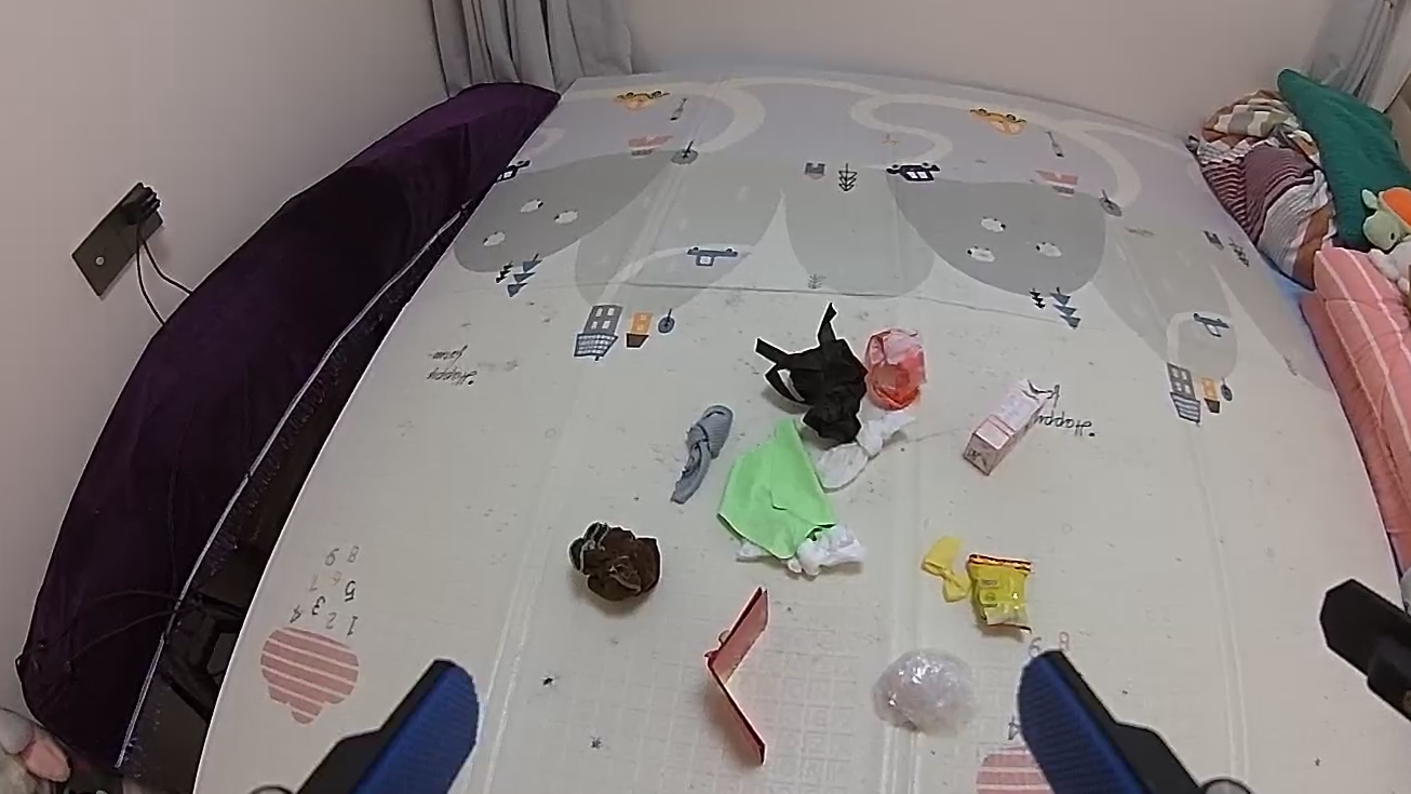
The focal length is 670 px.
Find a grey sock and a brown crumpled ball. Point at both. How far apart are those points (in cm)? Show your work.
Grey sock: pixel (704, 451), depth ≈ 71.7 cm
Brown crumpled ball: pixel (618, 564), depth ≈ 59.5 cm
Gap across the image ≈ 12.9 cm
Depth gap = 71.7 − 59.5 = 12.2 cm
Straight-line distance = √(gap across the image² + depth gap²) = √(12.9² + 12.2²) = 17.8 cm
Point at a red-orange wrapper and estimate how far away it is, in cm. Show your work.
Location: (897, 367)
Edge pixels: (891, 328), (899, 410)
Size in the image = √((899 − 891)² + (410 − 328)²) = 82 px
Real size ≈ 9.5 cm
Depth = focal length × real size / size in the image = 670 × 9.5 / 82 = 77.6 cm
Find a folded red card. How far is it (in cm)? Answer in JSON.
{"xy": [747, 631], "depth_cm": 58.0}
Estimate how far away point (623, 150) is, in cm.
114.2
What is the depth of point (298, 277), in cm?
78.3
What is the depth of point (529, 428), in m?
0.765
